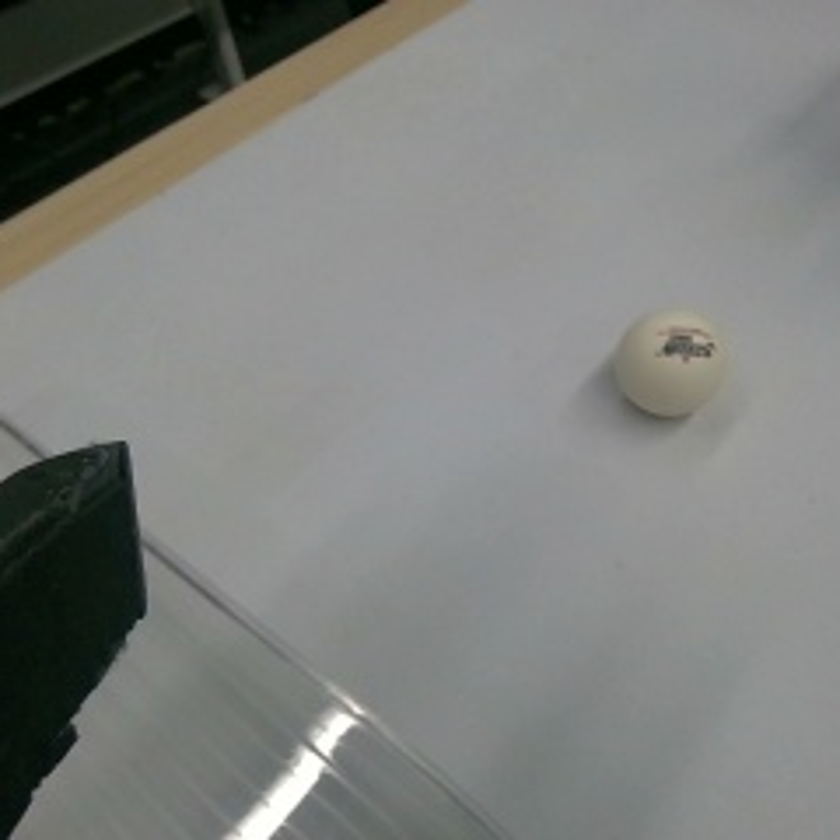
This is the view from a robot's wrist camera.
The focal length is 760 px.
**Could you estimate how far the ping-pong ball is from the camera?**
Depth: 26.8 centimeters.

**2 centimeters of clearance, enough for the ping-pong ball?**
no

